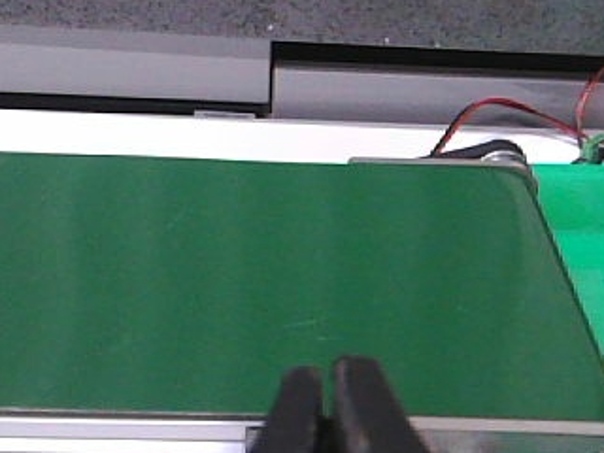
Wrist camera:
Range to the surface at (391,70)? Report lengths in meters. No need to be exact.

approximately 0.56 m

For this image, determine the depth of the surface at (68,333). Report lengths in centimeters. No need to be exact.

approximately 29 cm

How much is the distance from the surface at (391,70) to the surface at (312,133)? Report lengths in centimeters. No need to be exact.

approximately 6 cm

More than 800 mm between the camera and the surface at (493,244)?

no

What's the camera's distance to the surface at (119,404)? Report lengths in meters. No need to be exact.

approximately 0.27 m

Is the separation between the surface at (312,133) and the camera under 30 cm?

no

